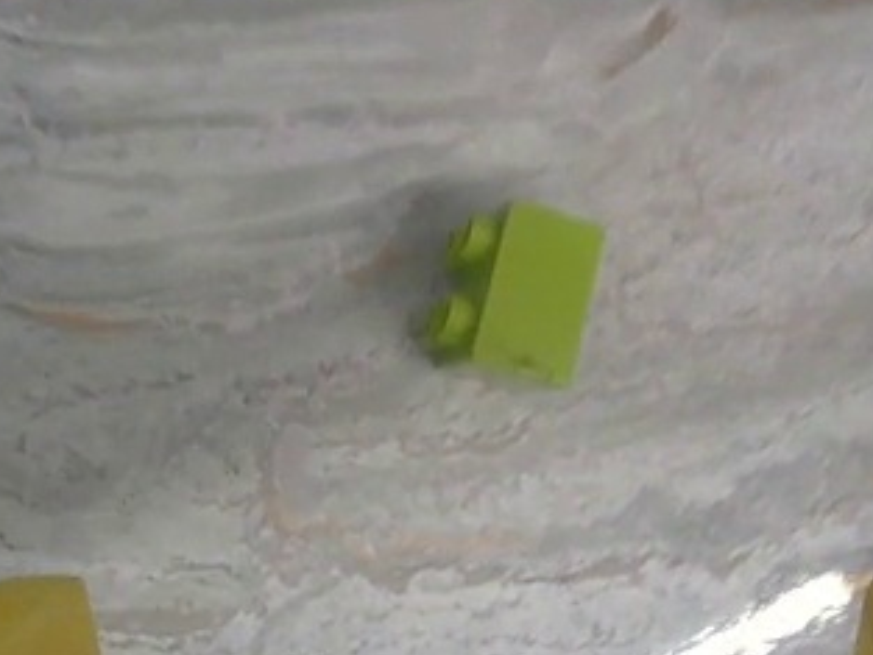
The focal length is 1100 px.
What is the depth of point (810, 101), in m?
0.258
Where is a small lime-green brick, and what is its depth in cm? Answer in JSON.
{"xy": [522, 266], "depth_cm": 20.2}
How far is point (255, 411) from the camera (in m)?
0.218
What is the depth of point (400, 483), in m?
0.222
